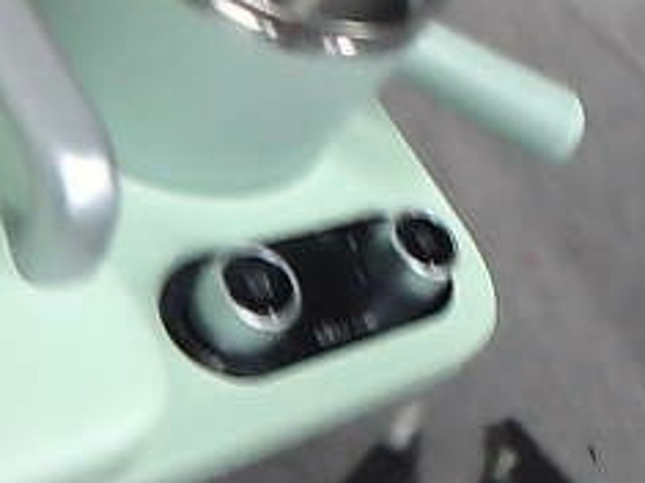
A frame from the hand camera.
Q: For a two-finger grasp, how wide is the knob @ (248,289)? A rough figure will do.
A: Approx. 4 cm
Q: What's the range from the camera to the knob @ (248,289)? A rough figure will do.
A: Approx. 41 cm
